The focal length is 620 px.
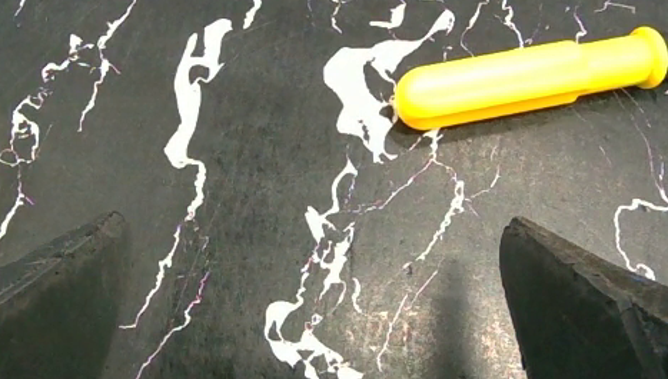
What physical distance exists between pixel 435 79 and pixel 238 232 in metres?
0.072

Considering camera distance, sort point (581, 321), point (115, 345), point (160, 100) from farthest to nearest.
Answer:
point (160, 100) > point (115, 345) > point (581, 321)

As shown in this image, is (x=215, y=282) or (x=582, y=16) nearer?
(x=215, y=282)

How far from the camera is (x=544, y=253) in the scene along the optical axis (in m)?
0.124

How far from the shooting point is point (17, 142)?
184 millimetres

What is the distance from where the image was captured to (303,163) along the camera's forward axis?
0.608 feet

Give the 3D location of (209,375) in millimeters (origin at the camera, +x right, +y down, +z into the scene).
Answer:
(-33, 49, 167)

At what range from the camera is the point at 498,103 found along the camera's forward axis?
0.589 feet

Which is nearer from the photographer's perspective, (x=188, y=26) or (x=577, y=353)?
(x=577, y=353)

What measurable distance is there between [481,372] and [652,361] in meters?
0.089

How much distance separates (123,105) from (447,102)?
9.8cm

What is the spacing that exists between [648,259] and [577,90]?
0.053 meters

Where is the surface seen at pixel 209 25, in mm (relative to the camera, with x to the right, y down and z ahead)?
(-41, -54, 198)

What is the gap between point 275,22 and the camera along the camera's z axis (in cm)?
19.9

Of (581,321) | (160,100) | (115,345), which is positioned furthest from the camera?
(160,100)

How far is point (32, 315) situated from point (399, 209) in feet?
0.354

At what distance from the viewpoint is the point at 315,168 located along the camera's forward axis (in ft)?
0.607

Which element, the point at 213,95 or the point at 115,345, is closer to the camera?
the point at 115,345

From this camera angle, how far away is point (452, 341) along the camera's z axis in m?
0.172

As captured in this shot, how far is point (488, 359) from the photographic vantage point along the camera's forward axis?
17.0cm

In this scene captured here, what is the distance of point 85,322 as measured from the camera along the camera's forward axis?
121 millimetres

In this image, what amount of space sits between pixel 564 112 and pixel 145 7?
13.9 cm

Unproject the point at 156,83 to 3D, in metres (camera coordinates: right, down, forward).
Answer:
(-0.056, -0.033, 0.192)
